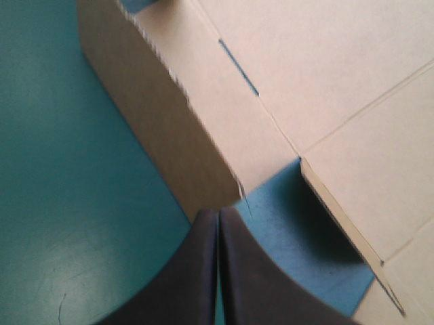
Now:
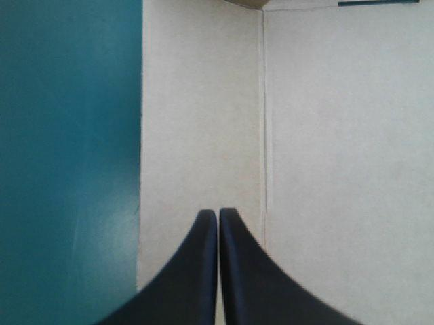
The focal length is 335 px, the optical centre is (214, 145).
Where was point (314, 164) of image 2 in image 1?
hidden
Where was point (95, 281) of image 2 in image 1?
out of view
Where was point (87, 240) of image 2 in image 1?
out of view
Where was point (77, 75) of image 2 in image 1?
out of view
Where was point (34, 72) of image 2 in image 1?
out of view
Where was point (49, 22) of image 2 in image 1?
out of view
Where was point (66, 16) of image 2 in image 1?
out of view
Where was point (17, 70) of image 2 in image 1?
out of view
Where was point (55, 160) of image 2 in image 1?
out of view
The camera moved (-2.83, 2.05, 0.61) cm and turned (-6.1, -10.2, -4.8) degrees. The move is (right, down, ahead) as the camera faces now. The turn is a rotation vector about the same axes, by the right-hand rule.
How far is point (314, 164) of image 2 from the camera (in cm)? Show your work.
Match in image 1: hidden, so can't triangulate
Estimated depth ≈ 26.2 cm
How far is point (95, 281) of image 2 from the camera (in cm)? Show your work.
Match in image 1: out of view, so can't triangulate
Estimated depth ≈ 28.3 cm
